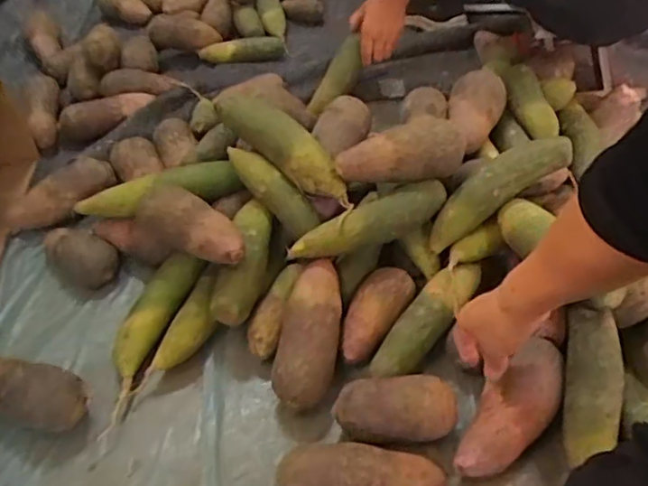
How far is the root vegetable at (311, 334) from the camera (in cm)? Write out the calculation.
Endpoints: (327, 258), (294, 410)
Actual size ≈ 18.3 cm
Size in pixels = √((327 - 294)² + (410 - 258)²) = 156 px
Focal length ≈ 590 px
Distance = focal length × actual size / size in pixels = 590 × 18.3 / 156 = 69.2 cm
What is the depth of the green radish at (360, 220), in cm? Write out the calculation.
Endpoints: (289, 259), (446, 192)
Actual size ≈ 21.5 cm
Size in pixels = √((446 - 289)² + (259 - 192)²) = 171 px
Distance = focal length × actual size / size in pixels = 590 × 21.5 / 171 = 74.2 cm
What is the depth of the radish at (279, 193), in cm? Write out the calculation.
Endpoints: (229, 146), (307, 232)
Actual size ≈ 15.8 cm
Size in pixels = √((307 - 229)² + (232 - 146)²) = 116 px
Distance = focal length × actual size / size in pixels = 590 × 15.8 / 116 = 80.4 cm
